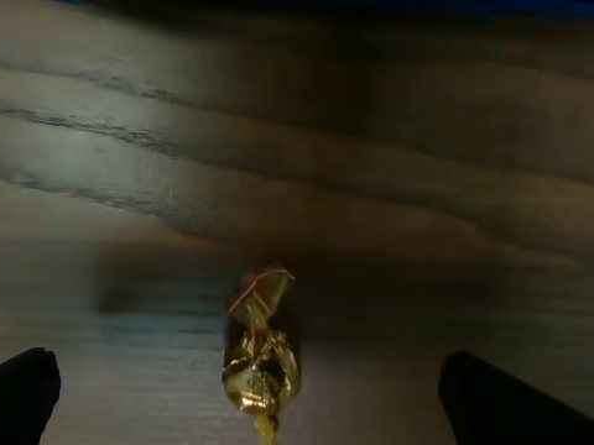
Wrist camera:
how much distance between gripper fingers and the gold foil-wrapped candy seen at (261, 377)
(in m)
Roughly 0.013m
